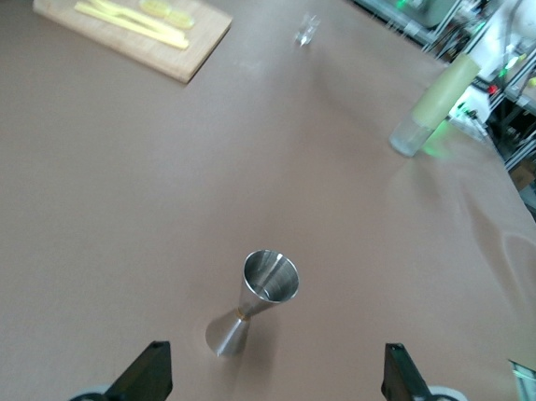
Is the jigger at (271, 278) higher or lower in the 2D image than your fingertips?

In the 2D image, the jigger at (271, 278) appears higher than the fingertips.

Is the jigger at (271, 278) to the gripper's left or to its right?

I'd say left.

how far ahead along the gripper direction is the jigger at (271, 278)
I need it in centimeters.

Looks like 13.2 centimetres.

